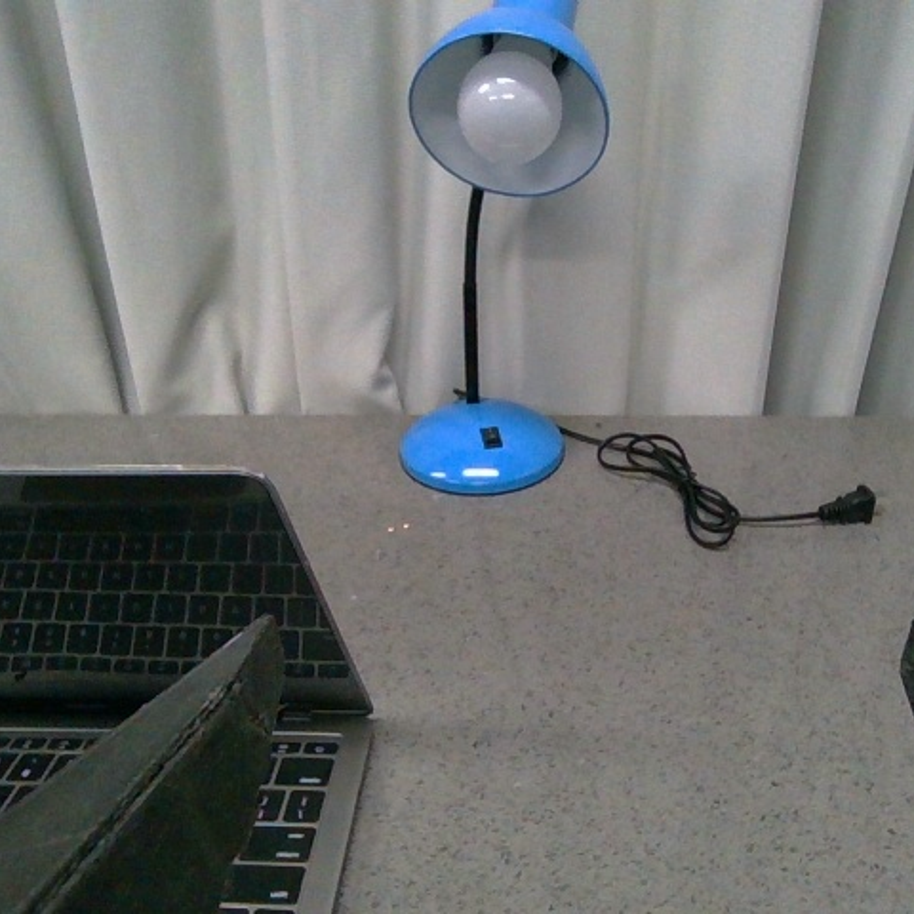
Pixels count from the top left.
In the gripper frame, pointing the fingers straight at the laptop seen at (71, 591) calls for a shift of 18 cm left and 12 cm down.
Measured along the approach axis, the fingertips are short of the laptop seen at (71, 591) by 16 cm.
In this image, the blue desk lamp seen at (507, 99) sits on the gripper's left.
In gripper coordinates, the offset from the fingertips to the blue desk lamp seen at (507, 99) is 1 cm left, 4 cm up and 38 cm forward.
